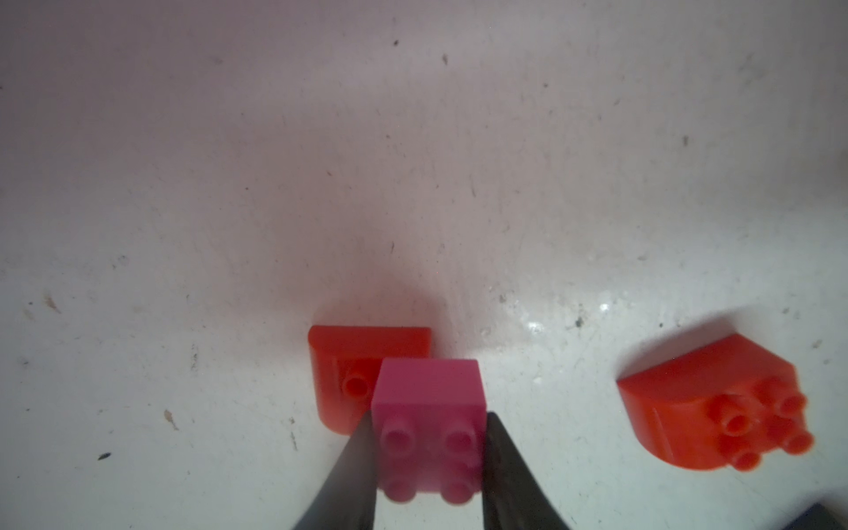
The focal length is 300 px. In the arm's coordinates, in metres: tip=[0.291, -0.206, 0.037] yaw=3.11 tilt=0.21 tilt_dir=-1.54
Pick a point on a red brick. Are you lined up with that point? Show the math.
Red brick: pixel (338, 367)
Going straight down, the gripper lands at: (425, 428)
Gap right in the image ≈ -0.030 m
Gap up in the image ≈ 0.013 m
Image right, in the arm's axes = (cos(yaw), sin(yaw)) = (cos(3.11), sin(3.11)) = (-1.000, 0.032)
Image up, in the arm's axes = (-sin(yaw), cos(yaw)) = (-0.032, -1.000)
Move = gap right · image right + gap up · image up = -0.030 · (-1.000, 0.032) + 0.013 · (-0.032, -1.000) = (0.030, -0.014) m
Target = tip + move = (0.291, -0.206) + (0.030, -0.014) = (0.321, -0.220) m
Length of the move = √(0.030² + (-0.014)²) = 0.033 m
Lined up (within 0.02 m)? 0.033 ≥ 0.02, so no
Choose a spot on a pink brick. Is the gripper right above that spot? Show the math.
Pink brick: pixel (429, 389)
Going straight down, the gripper lands at: (425, 428)
Gap right in the image ≈ 0.001 m
Gap up in the image ≈ 0.020 m
Image right, in the arm's axes = (cos(yaw), sin(yaw)) = (cos(3.11), sin(3.11)) = (-1.000, 0.032)
Image up, in the arm's axes = (-sin(yaw), cos(yaw)) = (-0.032, -1.000)
Move = gap right · image right + gap up · image up = 0.001 · (-1.000, 0.032) + 0.020 · (-0.032, -1.000) = (-0.002, -0.020) m
Target = tip + move = (0.291, -0.206) + (-0.002, -0.020) = (0.289, -0.226) m
Length of the move = √((-0.002)² + (-0.020)²) = 0.02010 m
Lined up (within 0.02 m)? 0.02010 ≥ 0.02, so no
